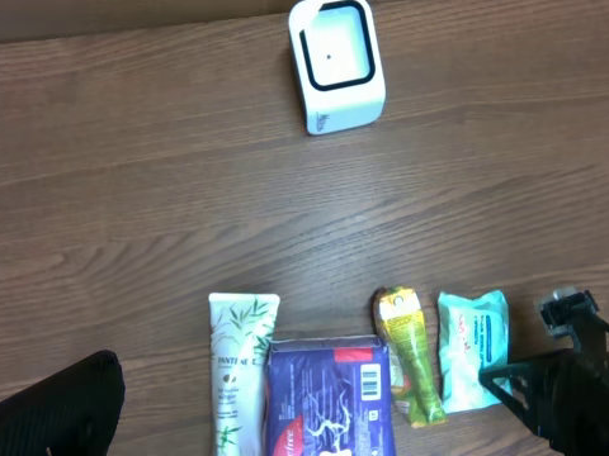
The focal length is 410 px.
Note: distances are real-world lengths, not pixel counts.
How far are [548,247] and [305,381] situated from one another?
12.99 inches

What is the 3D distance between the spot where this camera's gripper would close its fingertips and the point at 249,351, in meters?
0.335

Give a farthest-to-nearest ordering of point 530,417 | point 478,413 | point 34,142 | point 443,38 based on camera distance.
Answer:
1. point 443,38
2. point 34,142
3. point 478,413
4. point 530,417

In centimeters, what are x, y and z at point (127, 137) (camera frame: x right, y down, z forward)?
(-20.1, -10.4, 48.3)

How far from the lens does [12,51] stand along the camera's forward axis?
496 mm

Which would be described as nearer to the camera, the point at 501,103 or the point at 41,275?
the point at 41,275

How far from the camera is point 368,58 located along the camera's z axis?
0.432m

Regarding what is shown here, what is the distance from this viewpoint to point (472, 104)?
50.5 centimetres

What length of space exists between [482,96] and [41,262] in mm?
549

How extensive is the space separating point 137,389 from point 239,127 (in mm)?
307

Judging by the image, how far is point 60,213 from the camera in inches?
18.34

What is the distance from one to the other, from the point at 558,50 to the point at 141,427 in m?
0.678

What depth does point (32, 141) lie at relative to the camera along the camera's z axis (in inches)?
18.84

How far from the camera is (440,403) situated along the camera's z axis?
1.318 ft

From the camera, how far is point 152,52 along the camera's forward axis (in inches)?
19.74

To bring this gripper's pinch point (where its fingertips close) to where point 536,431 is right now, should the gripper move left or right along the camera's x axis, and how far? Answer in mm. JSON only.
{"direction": "right", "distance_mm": 205}

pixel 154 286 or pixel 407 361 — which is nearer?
pixel 407 361

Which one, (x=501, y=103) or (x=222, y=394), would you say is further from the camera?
(x=501, y=103)

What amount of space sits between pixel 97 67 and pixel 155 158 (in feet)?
0.436

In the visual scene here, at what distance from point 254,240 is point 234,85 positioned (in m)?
0.189

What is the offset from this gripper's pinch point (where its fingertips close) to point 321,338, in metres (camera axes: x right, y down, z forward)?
(0.013, 0.081, 0.330)

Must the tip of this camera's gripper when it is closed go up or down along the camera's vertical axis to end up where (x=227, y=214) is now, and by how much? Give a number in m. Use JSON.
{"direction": "up", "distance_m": 0.049}

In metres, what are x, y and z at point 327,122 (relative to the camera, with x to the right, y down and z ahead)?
(0.027, -0.119, 0.462)

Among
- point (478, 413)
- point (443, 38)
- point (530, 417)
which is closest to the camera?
point (530, 417)

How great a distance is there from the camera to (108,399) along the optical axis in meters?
0.093

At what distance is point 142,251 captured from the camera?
1.515 feet

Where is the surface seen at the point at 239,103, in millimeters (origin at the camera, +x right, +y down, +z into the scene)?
(-77, -148, 494)
